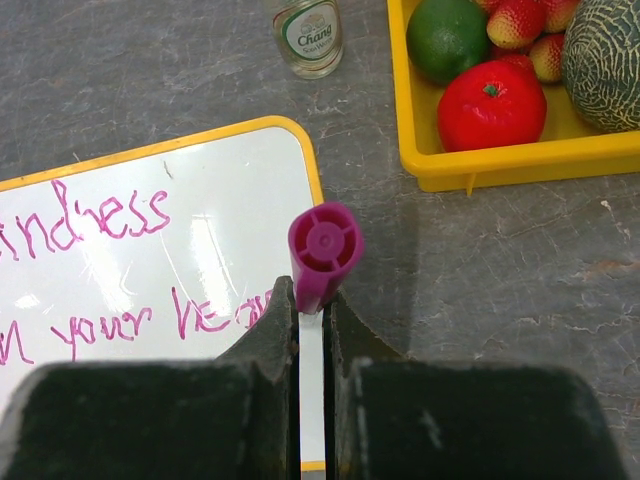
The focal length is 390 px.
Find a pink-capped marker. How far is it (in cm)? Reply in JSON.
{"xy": [325, 235], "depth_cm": 6.9}
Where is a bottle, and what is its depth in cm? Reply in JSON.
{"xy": [305, 25], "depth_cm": 33.9}
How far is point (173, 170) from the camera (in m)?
0.216
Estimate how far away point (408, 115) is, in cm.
28.6
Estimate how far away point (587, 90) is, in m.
0.261
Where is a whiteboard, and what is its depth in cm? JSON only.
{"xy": [147, 252], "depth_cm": 22.9}
